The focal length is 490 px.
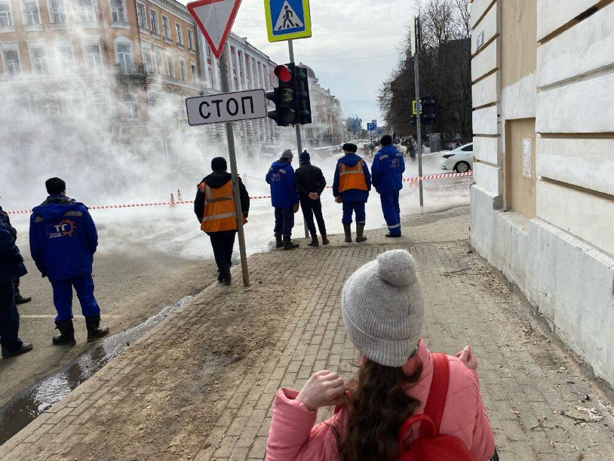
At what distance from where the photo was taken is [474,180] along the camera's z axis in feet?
25.6

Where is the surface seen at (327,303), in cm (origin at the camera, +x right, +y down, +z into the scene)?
(24, 87, 584)

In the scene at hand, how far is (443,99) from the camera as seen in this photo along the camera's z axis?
1634 inches

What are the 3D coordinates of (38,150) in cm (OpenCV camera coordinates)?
(-1315, -393, 2414)

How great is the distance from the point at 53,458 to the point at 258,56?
7069 centimetres

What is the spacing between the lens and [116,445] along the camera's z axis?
3289 millimetres

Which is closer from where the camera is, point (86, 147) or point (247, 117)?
point (247, 117)

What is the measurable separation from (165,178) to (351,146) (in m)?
17.4

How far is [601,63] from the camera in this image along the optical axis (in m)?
3.26

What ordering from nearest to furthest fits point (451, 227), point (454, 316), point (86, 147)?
point (454, 316) → point (451, 227) → point (86, 147)

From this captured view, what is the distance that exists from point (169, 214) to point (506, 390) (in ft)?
46.6

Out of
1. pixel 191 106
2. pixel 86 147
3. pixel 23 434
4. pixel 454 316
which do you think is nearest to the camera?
pixel 23 434

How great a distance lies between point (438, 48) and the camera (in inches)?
1599

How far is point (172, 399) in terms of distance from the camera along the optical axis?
3.85 meters

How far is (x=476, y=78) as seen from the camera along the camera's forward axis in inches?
290

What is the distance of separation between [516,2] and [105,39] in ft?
112

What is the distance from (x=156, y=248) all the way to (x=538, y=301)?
8298 mm

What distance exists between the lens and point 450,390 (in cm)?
132

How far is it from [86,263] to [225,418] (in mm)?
3052

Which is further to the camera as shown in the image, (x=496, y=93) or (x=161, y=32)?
(x=161, y=32)

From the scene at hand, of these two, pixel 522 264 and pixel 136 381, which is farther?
pixel 522 264

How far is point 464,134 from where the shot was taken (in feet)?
136

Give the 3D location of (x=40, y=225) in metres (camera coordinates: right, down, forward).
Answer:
(-2.96, -0.05, 5.48)
